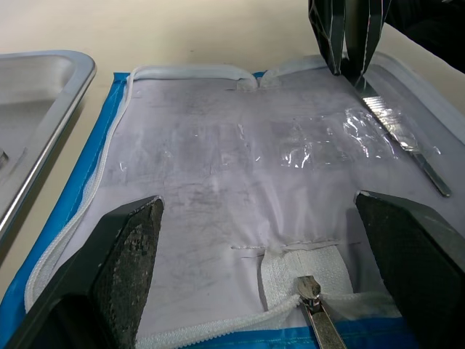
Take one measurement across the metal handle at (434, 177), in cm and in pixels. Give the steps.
Physical size ~ 2.4 cm
Opposite edges: (414, 152), (449, 196)
Size in pixels = sqrt((449 - 414)**2 + (196 - 152)**2) = 56 px
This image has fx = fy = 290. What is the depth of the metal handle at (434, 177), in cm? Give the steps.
Depth = focal length * physical size / size in pixels = 290 * 2.4 / 56 = 12.4 cm
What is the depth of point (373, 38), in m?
0.14
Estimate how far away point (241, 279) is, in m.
0.09
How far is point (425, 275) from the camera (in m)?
0.06
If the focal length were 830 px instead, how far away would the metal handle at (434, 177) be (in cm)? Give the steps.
Depth = focal length * physical size / size in pixels = 830 * 2.4 / 56 = 35.6 cm
